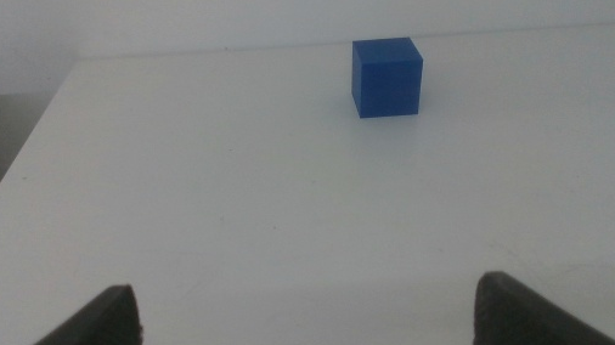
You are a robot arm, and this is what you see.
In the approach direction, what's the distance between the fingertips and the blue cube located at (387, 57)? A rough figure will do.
about 347 mm
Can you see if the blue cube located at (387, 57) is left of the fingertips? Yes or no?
no
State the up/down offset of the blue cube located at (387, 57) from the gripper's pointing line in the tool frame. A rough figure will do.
up: 5 mm
